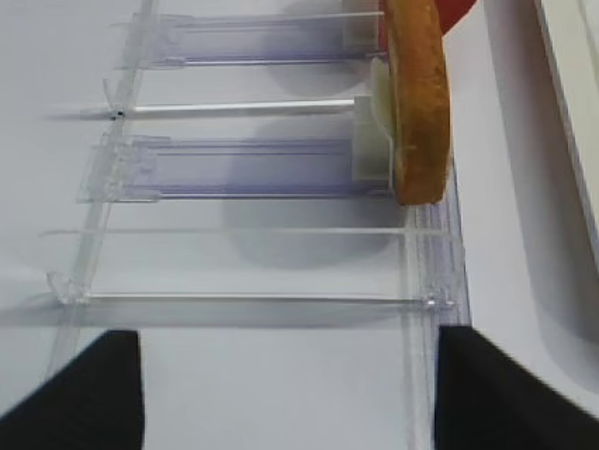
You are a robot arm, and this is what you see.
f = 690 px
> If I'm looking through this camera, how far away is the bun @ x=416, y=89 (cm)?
Roughly 28.0 centimetres
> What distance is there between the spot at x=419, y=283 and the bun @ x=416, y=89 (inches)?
Roughly 4.4 inches
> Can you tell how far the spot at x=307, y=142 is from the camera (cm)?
Roughly 40.7 centimetres
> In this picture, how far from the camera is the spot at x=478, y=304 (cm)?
Roughly 34.7 centimetres
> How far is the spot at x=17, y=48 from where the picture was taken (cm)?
Roughly 46.6 centimetres
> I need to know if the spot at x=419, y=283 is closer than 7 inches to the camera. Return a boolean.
False
